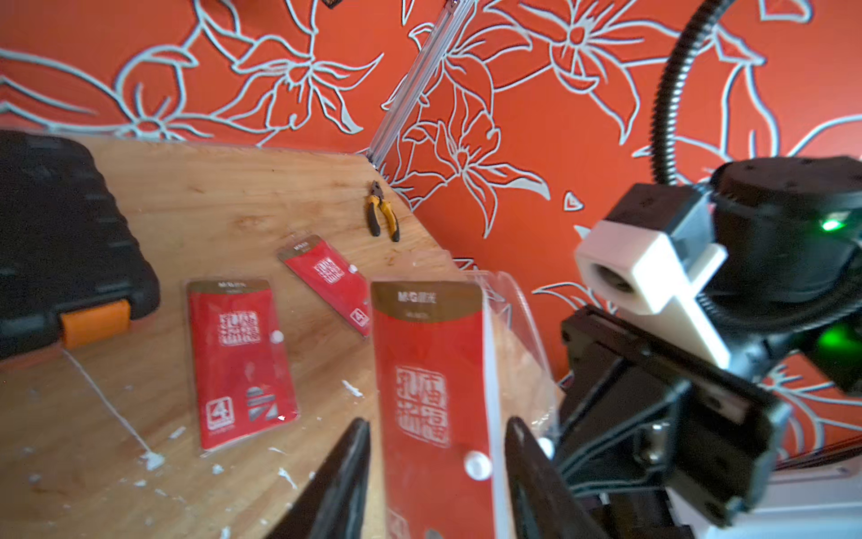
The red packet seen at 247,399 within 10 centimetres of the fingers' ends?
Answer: No
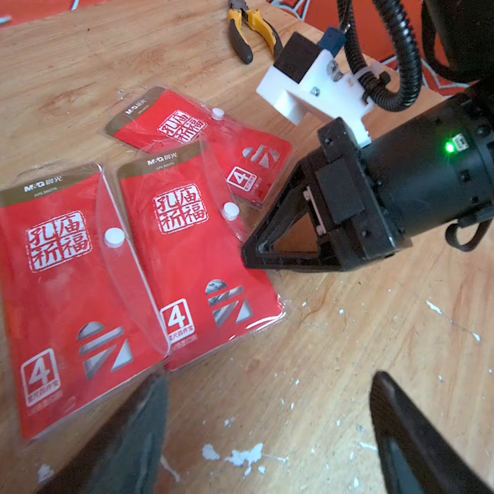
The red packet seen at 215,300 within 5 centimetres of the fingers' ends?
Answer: No
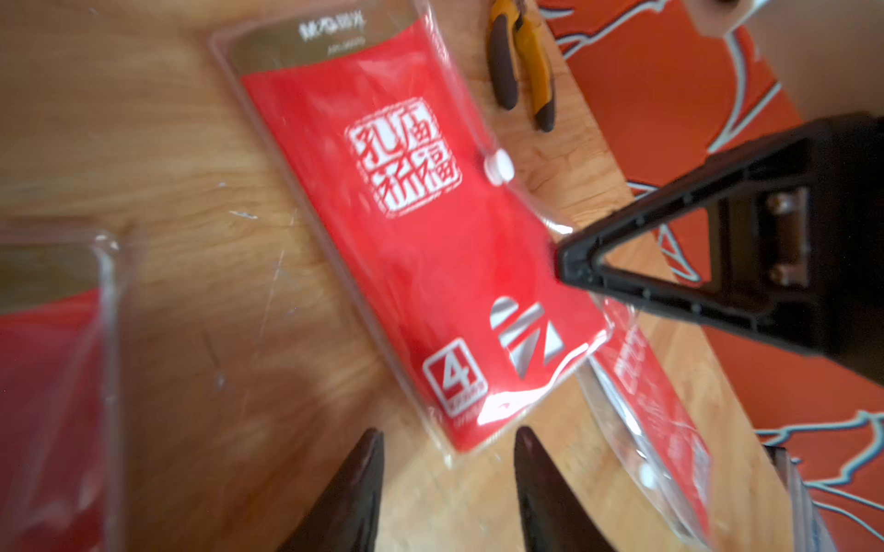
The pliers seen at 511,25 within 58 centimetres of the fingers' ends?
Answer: Yes
